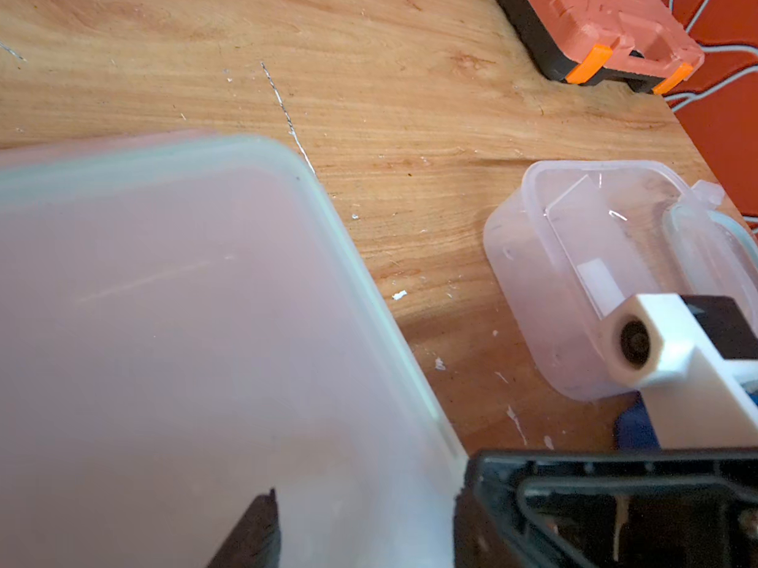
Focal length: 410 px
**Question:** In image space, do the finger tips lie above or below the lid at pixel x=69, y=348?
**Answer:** In the photo, the finger tips are below the lid at pixel x=69, y=348.

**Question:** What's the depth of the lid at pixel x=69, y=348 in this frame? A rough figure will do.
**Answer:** Estimated at 16 centimetres.

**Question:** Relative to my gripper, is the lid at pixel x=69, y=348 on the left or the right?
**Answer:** Left, as far as I can tell.

